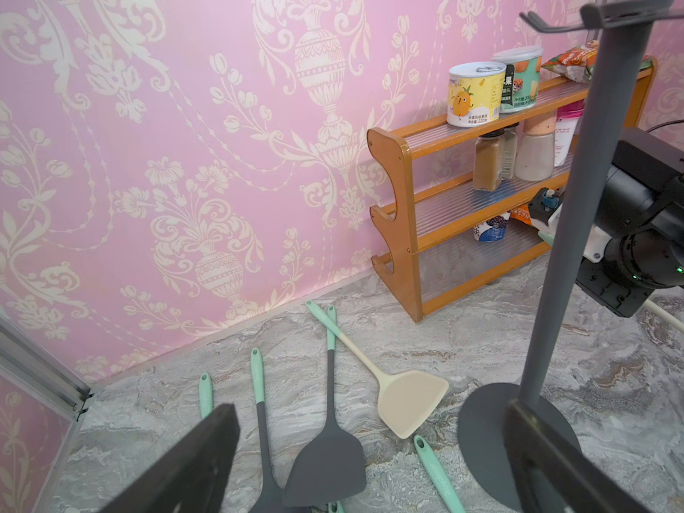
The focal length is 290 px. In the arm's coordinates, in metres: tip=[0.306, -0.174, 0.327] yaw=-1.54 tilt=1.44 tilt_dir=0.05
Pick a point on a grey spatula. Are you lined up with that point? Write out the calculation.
Grey spatula: at (272, 490)
Spot straight below the gripper: below the picture
Offset right in the picture ~ -0.164 m
Offset up in the picture ~ 0.085 m
Picture right, in the arm's axes = (cos(yaw), sin(yaw)) = (cos(-1.54), sin(-1.54)) = (0.031, -1.000)
Picture up, in the arm's axes = (-sin(yaw), cos(yaw)) = (1.000, 0.031)
Move = offset right * picture right + offset up * picture up = -0.164 * (0.031, -1.000) + 0.085 * (1.000, 0.031) = (0.080, 0.167) m
Target = tip + move = (0.306, -0.174) + (0.080, 0.167) = (0.386, -0.007) m
Distance to move = sqrt(0.080**2 + 0.167**2) = 0.185 m
Lined up (within 0.02 m)? 0.185 >= 0.02, so no
